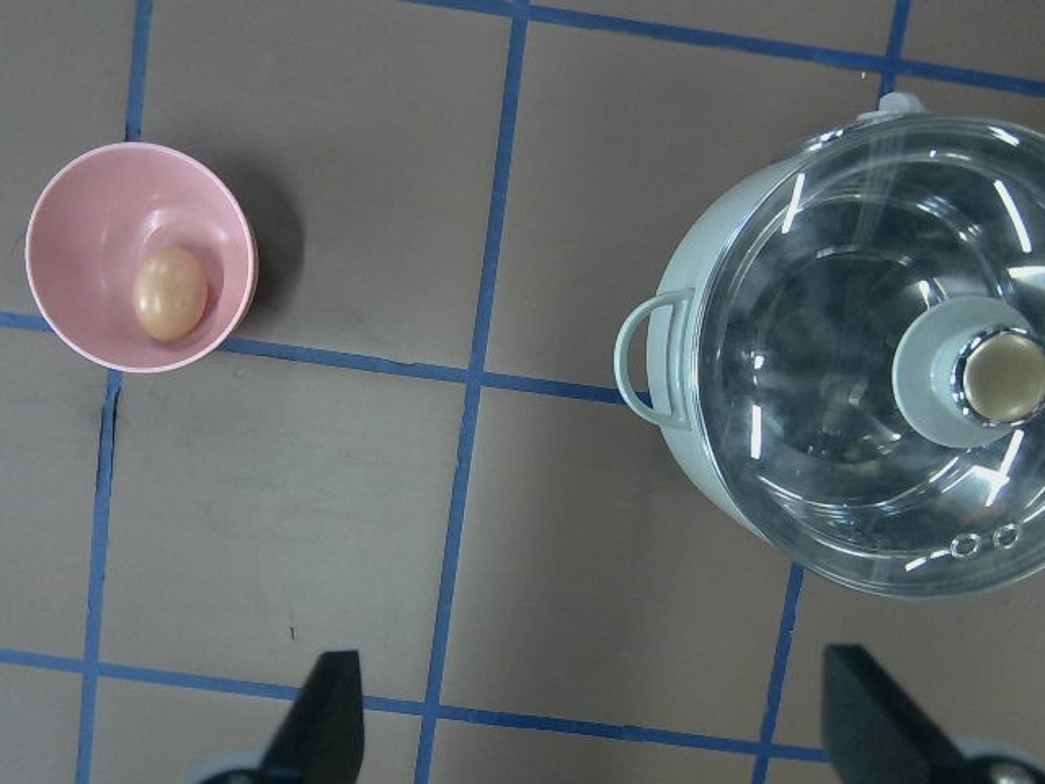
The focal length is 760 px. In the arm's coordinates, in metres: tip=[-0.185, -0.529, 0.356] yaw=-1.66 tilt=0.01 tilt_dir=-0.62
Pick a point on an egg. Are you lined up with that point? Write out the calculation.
Egg: at (168, 293)
Going straight down, the gripper lands at: (541, 430)
Offset right in the image ≈ -0.235 m
Offset up in the image ≈ 0.093 m
Image right, in the arm's axes = (cos(yaw), sin(yaw)) = (cos(-1.66), sin(-1.66)) = (-0.089, -0.996)
Image up, in the arm's axes = (-sin(yaw), cos(yaw)) = (0.996, -0.089)
Move = offset right * image right + offset up * image up = -0.235 * (-0.089, -0.996) + 0.093 * (0.996, -0.089) = (0.114, 0.226) m
Goal = tip + move = (-0.185, -0.529) + (0.114, 0.226) = (-0.071, -0.303) m
Distance to move = sqrt(0.114^2 + 0.226^2) = 0.253 m
Lined up (within 0.02 m)? 0.253 >= 0.02, so no
